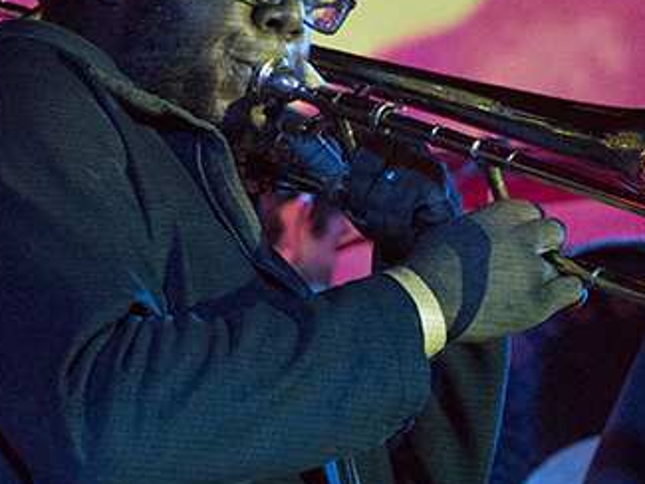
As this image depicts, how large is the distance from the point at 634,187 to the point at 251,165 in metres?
0.64

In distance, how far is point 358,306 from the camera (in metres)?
1.59

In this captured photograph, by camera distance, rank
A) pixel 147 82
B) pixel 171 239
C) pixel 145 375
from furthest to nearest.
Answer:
pixel 147 82 → pixel 171 239 → pixel 145 375

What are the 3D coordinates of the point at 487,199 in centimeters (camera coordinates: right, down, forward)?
(37, -10, 317)

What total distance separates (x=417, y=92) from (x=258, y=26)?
37cm

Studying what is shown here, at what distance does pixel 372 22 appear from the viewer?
10.4ft

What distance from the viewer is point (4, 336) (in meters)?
1.49

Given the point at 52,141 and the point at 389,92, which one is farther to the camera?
the point at 389,92

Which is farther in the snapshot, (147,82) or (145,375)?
(147,82)

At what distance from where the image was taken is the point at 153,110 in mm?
1850

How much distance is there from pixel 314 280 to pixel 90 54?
137cm

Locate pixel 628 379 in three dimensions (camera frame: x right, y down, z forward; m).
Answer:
(0.68, 0.31, 3.14)

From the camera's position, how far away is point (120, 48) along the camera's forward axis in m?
2.11

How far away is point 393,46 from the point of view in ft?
10.4

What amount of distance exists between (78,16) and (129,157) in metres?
0.53

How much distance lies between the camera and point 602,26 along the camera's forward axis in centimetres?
320

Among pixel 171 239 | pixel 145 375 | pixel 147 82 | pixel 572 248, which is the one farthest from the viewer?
pixel 572 248

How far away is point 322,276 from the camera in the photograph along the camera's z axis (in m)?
3.18

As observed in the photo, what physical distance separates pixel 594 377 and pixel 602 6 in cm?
85

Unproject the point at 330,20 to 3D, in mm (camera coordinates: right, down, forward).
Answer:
(13, -368, 2296)

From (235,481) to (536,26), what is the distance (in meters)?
1.91

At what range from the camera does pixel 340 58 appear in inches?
95.7

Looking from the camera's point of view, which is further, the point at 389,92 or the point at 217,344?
the point at 389,92
